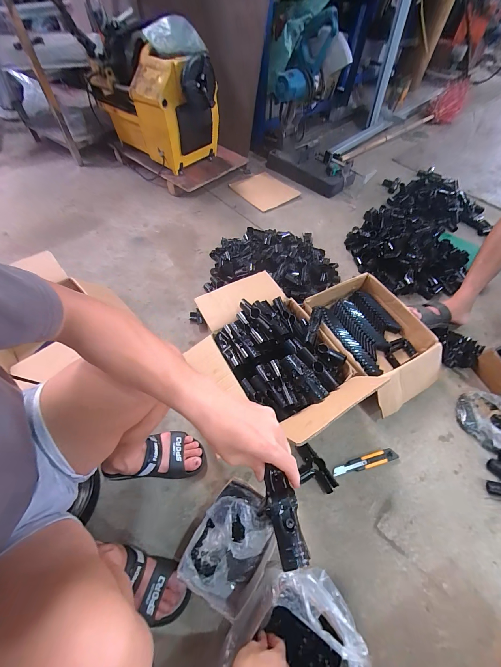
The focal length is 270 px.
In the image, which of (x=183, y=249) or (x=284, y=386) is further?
(x=183, y=249)

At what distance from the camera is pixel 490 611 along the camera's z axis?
580mm

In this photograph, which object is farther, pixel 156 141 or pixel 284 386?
pixel 156 141

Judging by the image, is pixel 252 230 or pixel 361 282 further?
pixel 252 230

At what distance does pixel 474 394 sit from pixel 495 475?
0.232m

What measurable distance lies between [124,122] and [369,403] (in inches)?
62.38

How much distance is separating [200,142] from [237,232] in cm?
50.3

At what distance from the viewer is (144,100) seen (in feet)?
3.560

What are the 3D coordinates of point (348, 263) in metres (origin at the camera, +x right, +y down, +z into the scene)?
(0.415, -0.296, 1.131)

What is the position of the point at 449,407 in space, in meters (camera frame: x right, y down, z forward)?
(0.614, 0.226, 0.820)

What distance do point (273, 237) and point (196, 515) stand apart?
3.251ft

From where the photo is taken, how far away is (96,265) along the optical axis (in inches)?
42.60

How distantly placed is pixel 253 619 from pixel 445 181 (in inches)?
73.86

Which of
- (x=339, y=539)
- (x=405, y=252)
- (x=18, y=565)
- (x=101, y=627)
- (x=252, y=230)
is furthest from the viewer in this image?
(x=252, y=230)

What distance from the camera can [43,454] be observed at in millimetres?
449

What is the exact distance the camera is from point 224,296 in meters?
0.831

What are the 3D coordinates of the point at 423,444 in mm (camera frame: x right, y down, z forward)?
(496, 319, 763)

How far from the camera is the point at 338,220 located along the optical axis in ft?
4.195

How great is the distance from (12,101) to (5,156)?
0.268 m

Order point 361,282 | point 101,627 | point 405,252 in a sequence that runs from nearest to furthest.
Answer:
point 101,627 < point 361,282 < point 405,252

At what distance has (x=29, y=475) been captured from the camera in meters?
0.369

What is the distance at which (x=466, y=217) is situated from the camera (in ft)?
4.369

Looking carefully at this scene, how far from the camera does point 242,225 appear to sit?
3.962 feet
